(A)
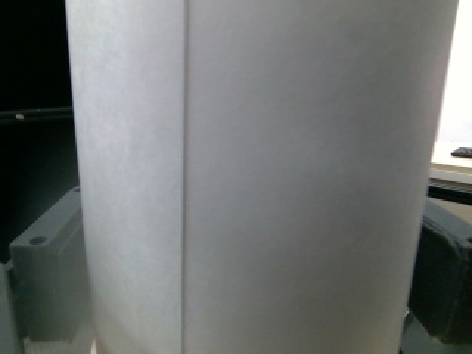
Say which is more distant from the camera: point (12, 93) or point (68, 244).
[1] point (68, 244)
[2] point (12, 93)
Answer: 2
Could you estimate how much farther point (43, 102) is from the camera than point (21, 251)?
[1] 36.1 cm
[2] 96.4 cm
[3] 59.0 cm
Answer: 2
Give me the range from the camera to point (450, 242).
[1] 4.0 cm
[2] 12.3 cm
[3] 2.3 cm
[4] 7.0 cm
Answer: 4
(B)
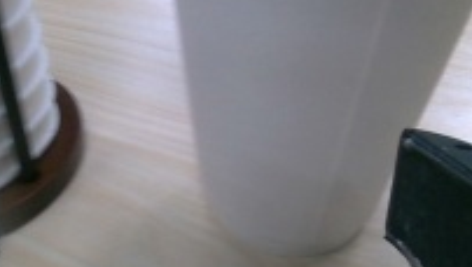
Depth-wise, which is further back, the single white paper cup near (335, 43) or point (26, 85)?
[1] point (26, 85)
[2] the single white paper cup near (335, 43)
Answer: 1
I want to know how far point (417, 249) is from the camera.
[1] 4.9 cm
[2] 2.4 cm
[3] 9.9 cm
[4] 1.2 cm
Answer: 3
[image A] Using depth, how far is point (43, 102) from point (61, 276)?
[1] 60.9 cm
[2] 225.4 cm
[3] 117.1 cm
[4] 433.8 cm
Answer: 3
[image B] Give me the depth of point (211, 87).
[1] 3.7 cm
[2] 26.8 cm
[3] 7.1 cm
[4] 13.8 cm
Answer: 4
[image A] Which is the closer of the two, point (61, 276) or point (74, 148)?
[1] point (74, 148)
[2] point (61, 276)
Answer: 2
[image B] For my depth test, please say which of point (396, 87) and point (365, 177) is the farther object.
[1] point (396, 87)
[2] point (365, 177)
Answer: 2
